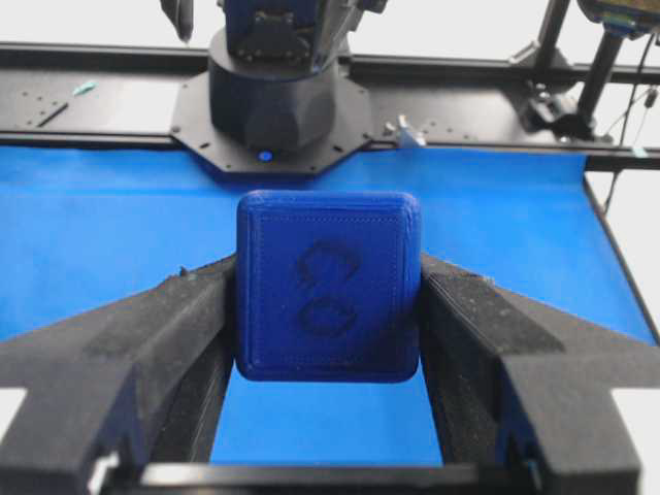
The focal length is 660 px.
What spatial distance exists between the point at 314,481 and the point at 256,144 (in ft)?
1.80

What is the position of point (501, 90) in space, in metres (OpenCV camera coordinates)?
(0.206, -0.173, 0.742)

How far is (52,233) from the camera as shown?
1.831 feet

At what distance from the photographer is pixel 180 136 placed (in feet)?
2.02

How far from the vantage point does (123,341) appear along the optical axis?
100mm

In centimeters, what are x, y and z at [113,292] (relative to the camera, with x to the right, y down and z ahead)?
(-16.3, 3.9, 52.1)

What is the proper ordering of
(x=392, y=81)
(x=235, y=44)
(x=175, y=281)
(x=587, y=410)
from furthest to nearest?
1. (x=392, y=81)
2. (x=235, y=44)
3. (x=175, y=281)
4. (x=587, y=410)

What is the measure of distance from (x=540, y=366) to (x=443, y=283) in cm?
4.3

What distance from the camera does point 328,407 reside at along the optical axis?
465mm

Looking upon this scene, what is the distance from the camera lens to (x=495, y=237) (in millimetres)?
585

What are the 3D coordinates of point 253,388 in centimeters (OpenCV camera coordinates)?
(-4.8, 10.5, 47.3)

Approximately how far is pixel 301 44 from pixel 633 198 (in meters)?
0.35

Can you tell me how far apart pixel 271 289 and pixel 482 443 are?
2.04 inches

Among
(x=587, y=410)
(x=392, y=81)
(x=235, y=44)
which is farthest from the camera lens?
(x=392, y=81)

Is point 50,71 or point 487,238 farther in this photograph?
point 50,71

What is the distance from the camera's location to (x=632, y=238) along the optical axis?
59.1 cm

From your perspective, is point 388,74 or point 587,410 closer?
point 587,410

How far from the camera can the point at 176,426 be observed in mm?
128

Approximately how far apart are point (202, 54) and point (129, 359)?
26.98 inches

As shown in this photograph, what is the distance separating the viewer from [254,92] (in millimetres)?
574

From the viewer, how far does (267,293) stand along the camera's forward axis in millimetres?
139

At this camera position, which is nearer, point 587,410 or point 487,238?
point 587,410

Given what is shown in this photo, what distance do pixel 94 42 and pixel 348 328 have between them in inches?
27.53
